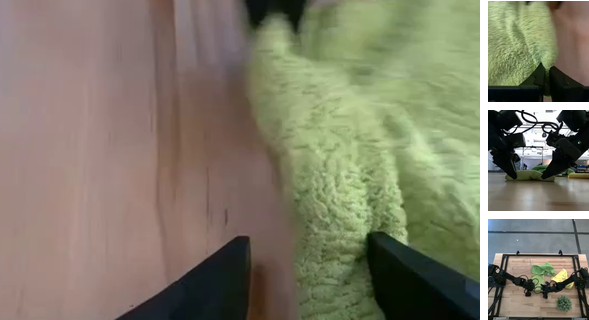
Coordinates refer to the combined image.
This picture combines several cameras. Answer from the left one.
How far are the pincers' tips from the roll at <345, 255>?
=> About 1.1 cm
